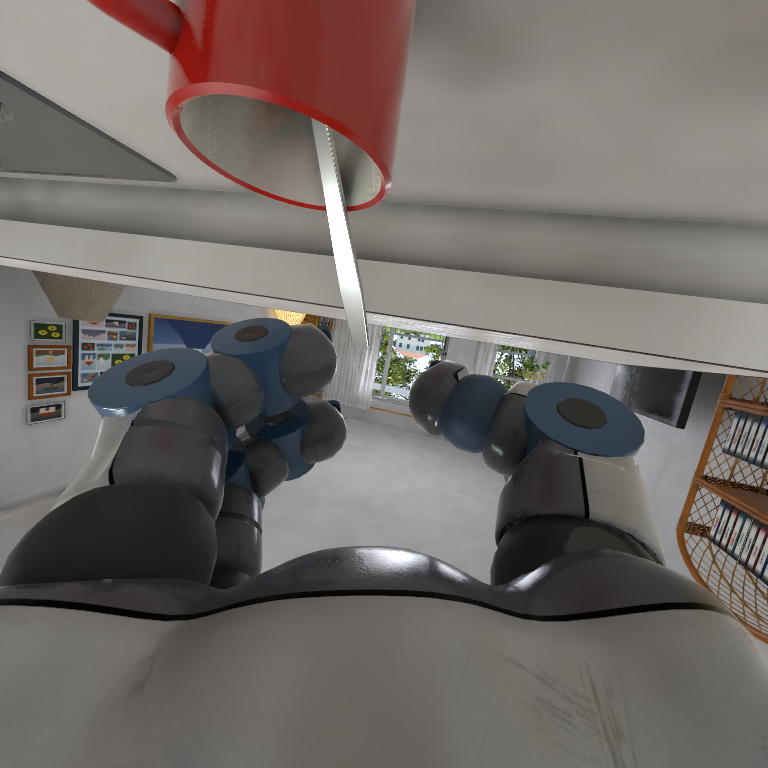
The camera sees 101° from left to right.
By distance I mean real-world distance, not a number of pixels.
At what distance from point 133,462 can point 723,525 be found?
1.897m

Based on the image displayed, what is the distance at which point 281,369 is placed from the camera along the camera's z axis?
0.275ft

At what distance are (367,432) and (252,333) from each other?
15.480 feet

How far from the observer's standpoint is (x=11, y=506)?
6.614ft

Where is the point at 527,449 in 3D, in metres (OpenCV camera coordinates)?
(0.036, 0.016, 0.078)

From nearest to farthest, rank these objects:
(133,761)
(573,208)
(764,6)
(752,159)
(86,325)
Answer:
(133,761)
(764,6)
(752,159)
(573,208)
(86,325)

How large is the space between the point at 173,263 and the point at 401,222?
305 millimetres

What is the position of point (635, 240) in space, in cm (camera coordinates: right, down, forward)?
(24.9, -14.2, 31.1)

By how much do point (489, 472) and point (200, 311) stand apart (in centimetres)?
374.2

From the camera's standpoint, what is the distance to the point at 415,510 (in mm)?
2783

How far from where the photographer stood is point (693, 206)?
27.3cm

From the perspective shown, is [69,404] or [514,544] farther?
[69,404]

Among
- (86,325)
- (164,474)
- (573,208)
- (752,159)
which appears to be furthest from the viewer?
(86,325)

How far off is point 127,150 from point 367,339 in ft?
1.233

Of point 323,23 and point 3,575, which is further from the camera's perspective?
point 323,23

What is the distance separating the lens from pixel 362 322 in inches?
7.48

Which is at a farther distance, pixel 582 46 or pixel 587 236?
pixel 587 236

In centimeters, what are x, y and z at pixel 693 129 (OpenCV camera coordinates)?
(18.9, -15.5, 19.2)

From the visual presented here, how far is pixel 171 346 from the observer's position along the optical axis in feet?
9.420

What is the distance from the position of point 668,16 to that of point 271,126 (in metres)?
0.179

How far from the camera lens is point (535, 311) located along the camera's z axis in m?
0.314

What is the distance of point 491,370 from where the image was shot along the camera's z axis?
15.209 feet

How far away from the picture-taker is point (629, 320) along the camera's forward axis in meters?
0.294
